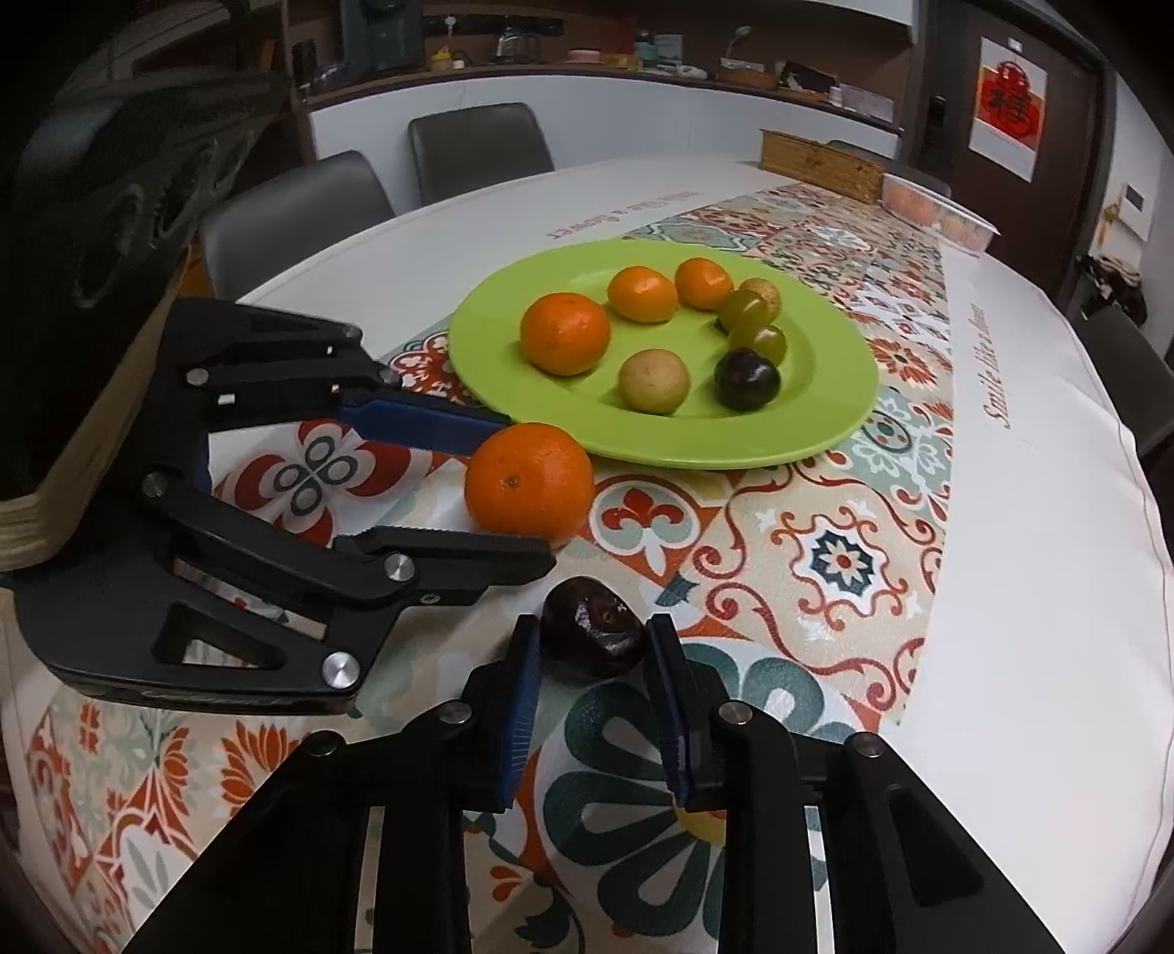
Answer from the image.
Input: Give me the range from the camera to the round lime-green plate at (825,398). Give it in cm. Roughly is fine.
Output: 18cm, roughly.
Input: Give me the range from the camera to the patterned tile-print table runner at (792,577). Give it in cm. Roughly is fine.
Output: 14cm, roughly.
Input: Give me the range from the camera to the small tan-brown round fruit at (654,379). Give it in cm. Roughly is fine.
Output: 17cm, roughly.
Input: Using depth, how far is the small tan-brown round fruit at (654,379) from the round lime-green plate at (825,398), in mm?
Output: About 79mm apart.
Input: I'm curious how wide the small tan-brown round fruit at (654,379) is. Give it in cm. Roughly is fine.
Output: That'd be about 3cm.
